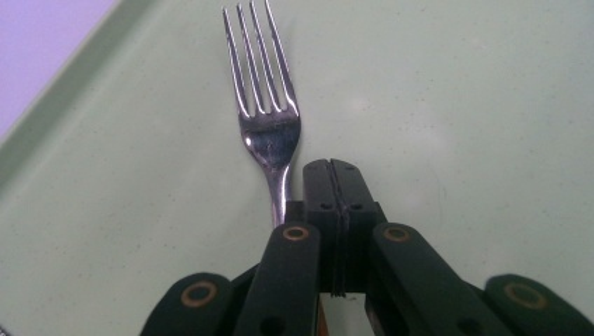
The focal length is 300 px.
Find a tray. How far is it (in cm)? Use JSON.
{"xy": [444, 87], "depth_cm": 12.0}
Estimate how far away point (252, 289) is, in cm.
5.4
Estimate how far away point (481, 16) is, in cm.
12.8
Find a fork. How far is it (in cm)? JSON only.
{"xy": [271, 129], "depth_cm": 12.0}
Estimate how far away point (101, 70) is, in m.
0.132
